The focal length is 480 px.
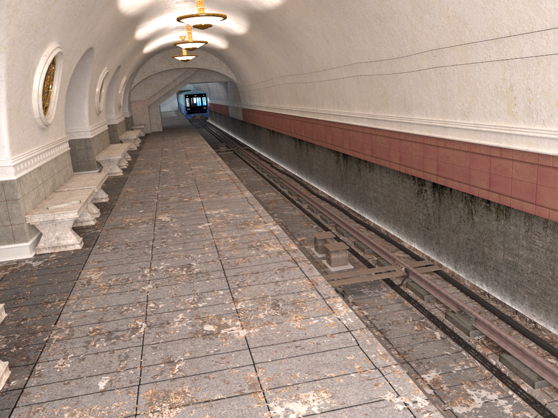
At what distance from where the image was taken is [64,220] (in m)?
6.00

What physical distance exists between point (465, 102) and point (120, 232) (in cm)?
494

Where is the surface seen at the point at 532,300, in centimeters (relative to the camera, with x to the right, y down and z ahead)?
(292, 106, 558)

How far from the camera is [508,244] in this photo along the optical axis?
5.87m

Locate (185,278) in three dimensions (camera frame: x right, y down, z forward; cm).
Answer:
(-95, 71, 489)

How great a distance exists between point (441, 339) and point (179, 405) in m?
3.69

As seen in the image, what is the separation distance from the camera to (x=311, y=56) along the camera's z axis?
11377 mm

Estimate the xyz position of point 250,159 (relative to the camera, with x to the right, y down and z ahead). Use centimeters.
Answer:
(-117, -202, 1980)

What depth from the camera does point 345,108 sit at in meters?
10.4

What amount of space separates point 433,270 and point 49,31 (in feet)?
20.5

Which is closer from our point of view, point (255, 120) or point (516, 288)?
point (516, 288)

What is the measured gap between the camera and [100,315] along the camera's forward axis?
4.19 m

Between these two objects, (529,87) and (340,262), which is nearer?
(529,87)

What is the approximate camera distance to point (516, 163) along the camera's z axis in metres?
5.41

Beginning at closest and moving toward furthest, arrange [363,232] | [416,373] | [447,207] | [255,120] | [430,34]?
[416,373] < [430,34] < [447,207] < [363,232] < [255,120]

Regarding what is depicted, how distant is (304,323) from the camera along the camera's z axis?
3806mm

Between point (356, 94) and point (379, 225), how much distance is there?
265 centimetres

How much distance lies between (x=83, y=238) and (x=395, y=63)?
17.6 feet

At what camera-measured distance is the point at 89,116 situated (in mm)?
11451

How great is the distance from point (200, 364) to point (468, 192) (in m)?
4.50

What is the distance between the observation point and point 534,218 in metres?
5.38

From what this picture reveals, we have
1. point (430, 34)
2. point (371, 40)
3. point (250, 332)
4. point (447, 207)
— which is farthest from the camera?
point (371, 40)
